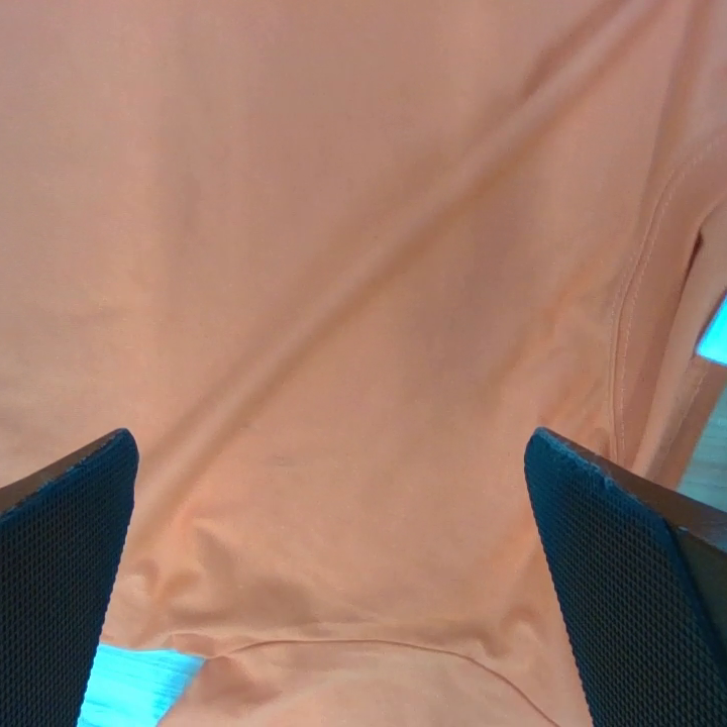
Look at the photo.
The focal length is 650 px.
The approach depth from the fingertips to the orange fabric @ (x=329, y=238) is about 5.1in.
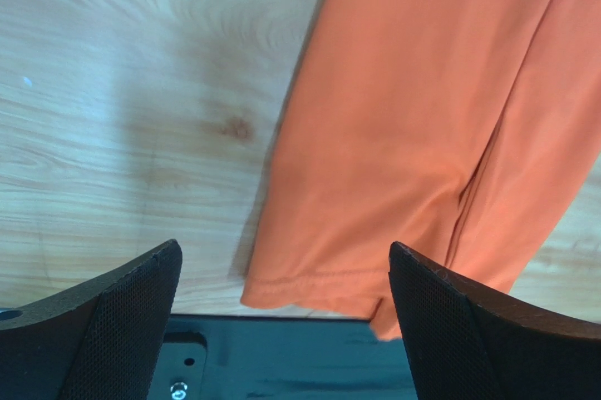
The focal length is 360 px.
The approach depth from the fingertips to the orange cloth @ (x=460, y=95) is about 4.1in.
